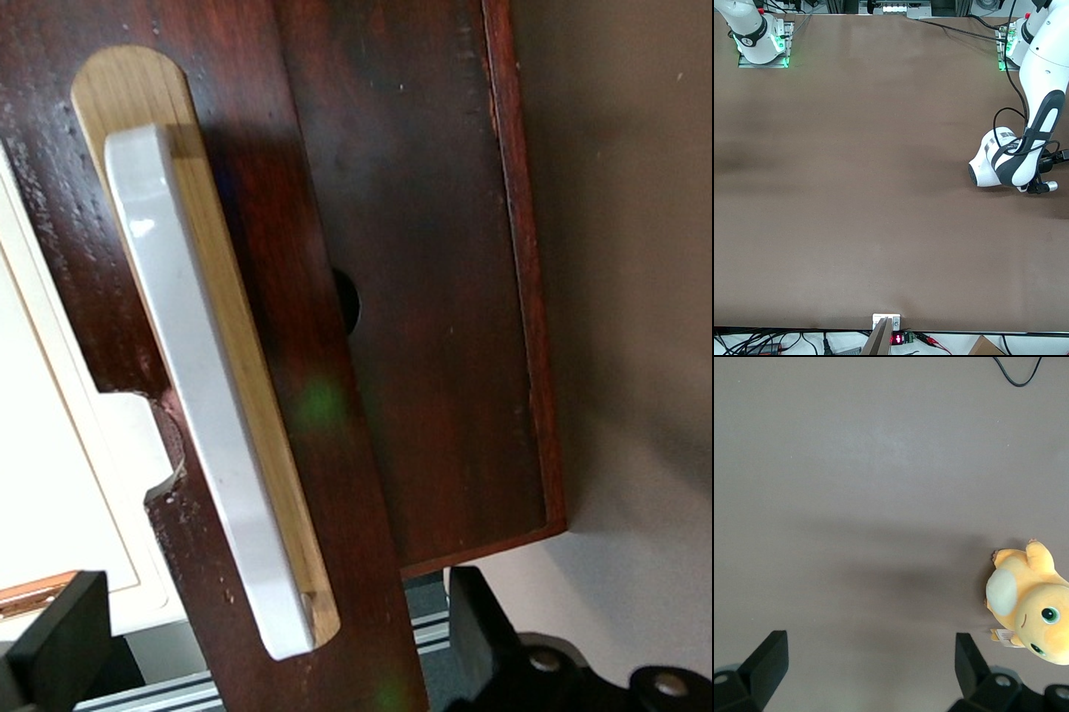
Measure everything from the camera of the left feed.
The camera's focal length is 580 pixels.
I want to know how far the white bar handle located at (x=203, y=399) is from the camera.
5.8 inches
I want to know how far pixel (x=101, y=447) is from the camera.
11.6 inches
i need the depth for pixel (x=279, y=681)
8.6 inches
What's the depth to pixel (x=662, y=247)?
7.9 inches
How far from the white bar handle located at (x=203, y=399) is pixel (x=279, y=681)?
5.3 inches
